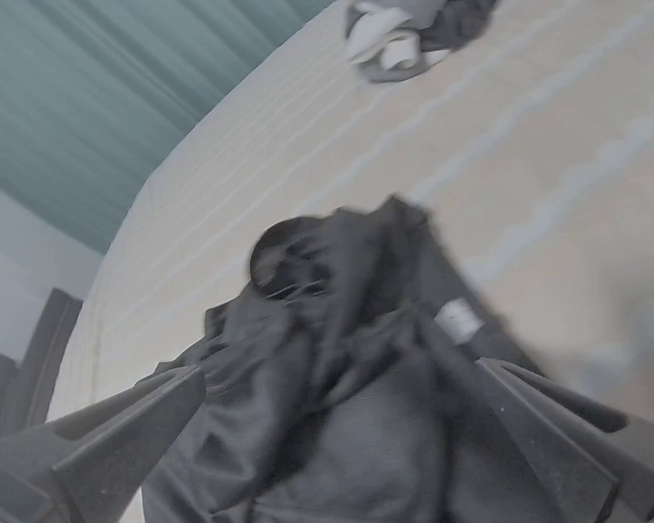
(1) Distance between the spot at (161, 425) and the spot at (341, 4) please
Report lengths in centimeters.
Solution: Around 111.0 centimeters.
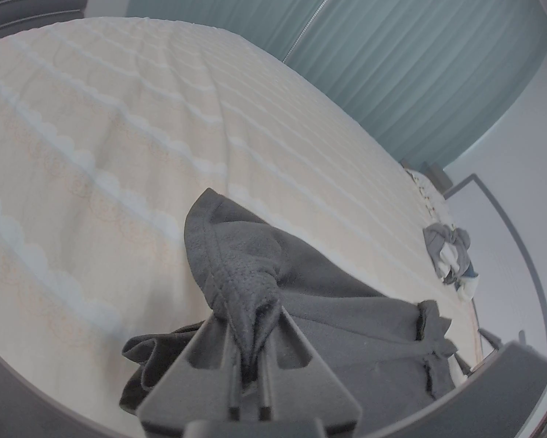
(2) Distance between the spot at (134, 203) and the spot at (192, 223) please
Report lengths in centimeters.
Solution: Around 4.8 centimeters.
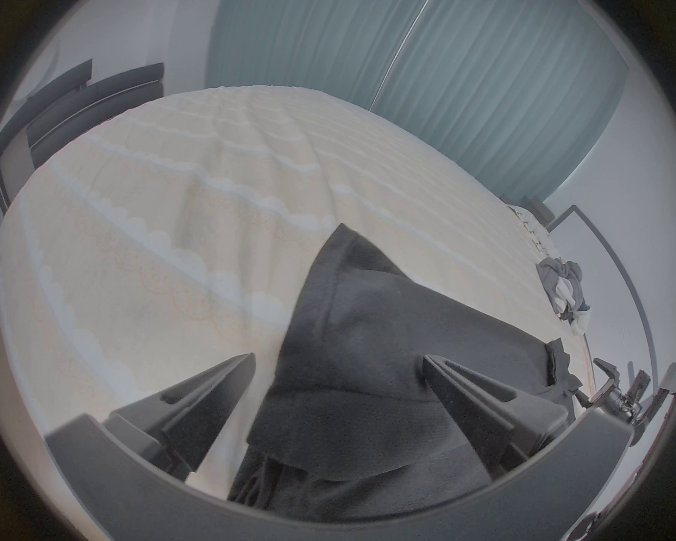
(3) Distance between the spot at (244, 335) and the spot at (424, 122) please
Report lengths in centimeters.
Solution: Around 160.8 centimeters.
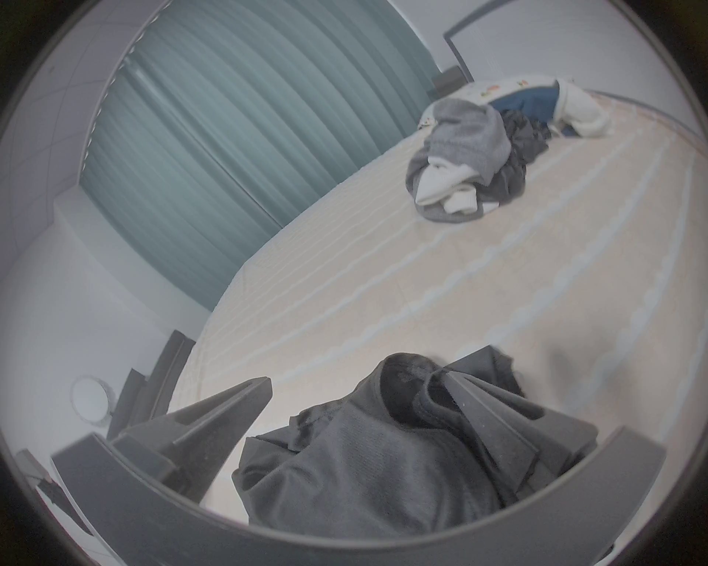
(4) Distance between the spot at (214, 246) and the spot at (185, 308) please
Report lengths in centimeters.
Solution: Around 98.3 centimeters.
